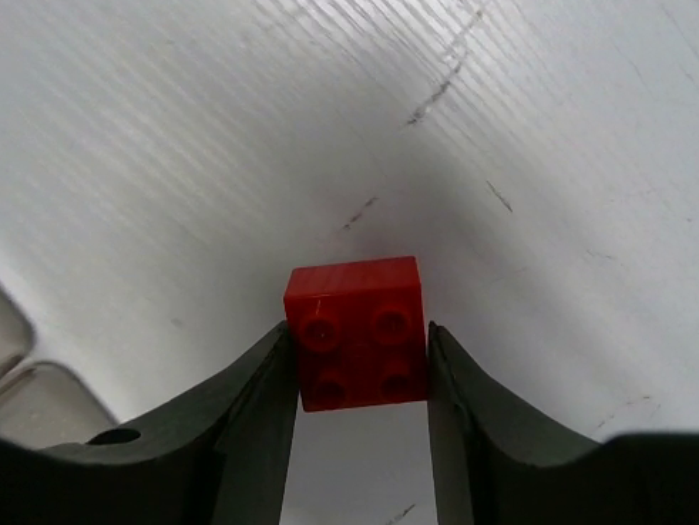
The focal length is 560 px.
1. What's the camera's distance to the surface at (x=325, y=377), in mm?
Somewhere near 134 mm.
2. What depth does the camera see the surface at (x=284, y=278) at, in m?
I'd estimate 0.159 m.
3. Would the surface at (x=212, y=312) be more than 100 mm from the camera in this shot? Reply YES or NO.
YES
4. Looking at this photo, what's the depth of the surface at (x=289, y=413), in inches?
Somewhere near 5.0 in.
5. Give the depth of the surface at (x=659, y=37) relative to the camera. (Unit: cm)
Approximately 13.5 cm.
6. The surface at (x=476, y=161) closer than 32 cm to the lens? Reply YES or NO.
YES
